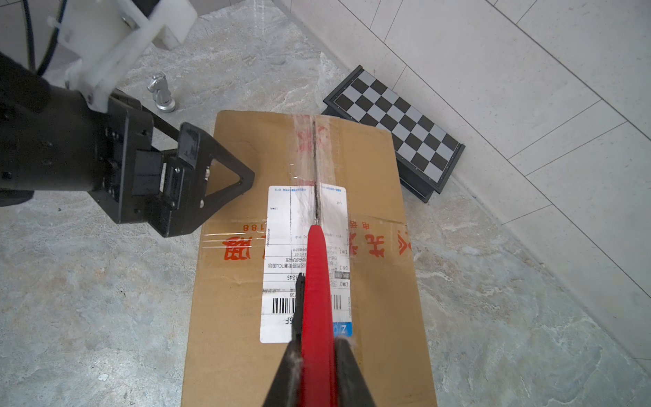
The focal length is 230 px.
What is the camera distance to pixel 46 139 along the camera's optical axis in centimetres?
11.3

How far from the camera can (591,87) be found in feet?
1.049

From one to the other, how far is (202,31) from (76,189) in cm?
45.7

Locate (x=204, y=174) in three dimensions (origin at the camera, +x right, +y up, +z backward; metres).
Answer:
(-0.080, 0.018, -0.152)

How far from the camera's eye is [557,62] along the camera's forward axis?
1.080ft

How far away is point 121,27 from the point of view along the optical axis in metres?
0.134

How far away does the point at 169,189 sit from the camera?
146 mm

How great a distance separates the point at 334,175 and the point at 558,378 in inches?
18.53

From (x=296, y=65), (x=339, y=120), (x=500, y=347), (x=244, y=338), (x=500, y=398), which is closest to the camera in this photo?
(x=244, y=338)

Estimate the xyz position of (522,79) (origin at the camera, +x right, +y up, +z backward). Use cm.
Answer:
(27.5, 16.2, -36.0)

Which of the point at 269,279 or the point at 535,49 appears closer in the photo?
the point at 269,279

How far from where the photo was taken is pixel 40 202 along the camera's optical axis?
28.5cm

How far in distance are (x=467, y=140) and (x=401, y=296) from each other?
1.156 ft

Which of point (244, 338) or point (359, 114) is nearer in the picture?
point (244, 338)

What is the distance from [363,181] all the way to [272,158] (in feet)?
0.321

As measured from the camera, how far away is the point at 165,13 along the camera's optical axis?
0.468ft

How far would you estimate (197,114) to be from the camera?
391 mm
